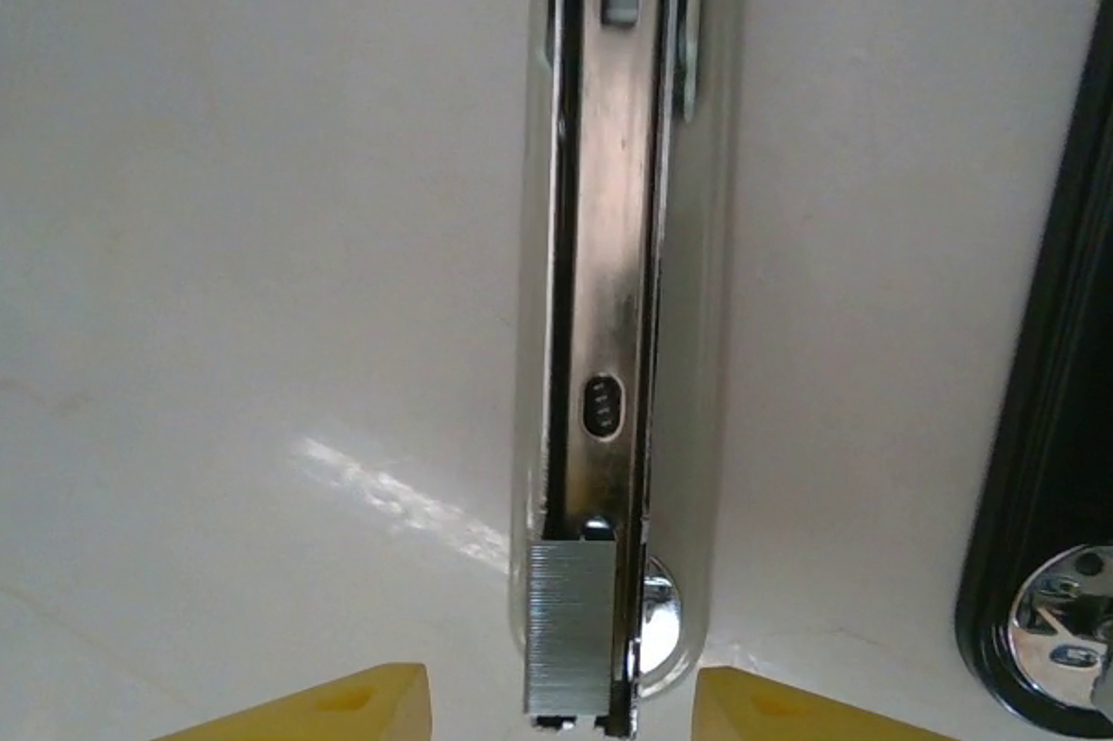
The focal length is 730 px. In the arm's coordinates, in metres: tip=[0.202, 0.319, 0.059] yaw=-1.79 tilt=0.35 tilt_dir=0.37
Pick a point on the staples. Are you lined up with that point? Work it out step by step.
Staples: at (571, 626)
Spot straight below the gripper: (575, 662)
Gap right in the image ~ 0.000 m
Gap up in the image ~ 0.005 m
Image right, in the arm's axes = (cos(yaw), sin(yaw)) = (cos(-1.79), sin(-1.79)) = (-0.217, -0.976)
Image up, in the arm's axes = (-sin(yaw), cos(yaw)) = (0.976, -0.217)
Move = gap right * image right + gap up * image up = 0.000 * (-0.217, -0.976) + 0.005 * (0.976, -0.217) = (0.005, -0.001) m
Goal = tip + move = (0.202, 0.319) + (0.005, -0.001) = (0.207, 0.318) m
Distance to move = sqrt(0.005**2 + (-0.001)**2) = 0.005 m
Lined up (within 0.02 m)? 0.005 < 0.02, so yes
